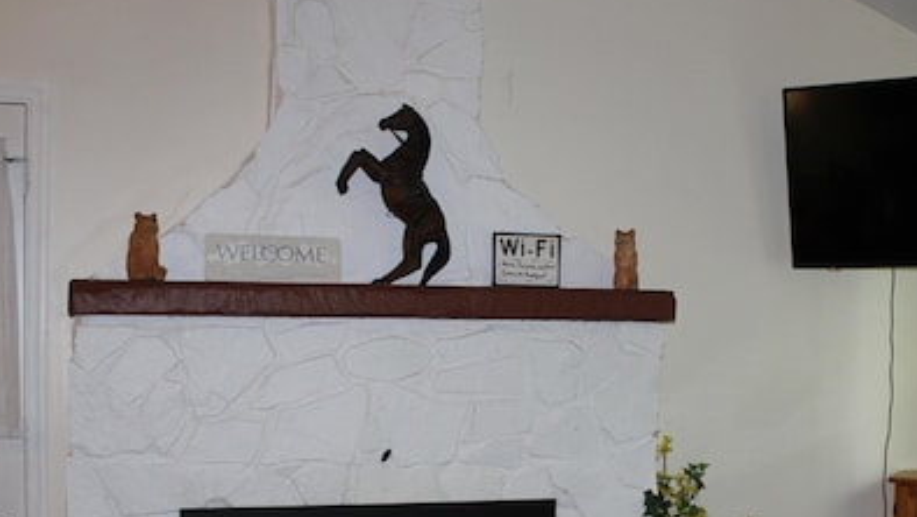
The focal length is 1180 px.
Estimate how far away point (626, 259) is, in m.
3.98
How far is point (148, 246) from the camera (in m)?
3.48
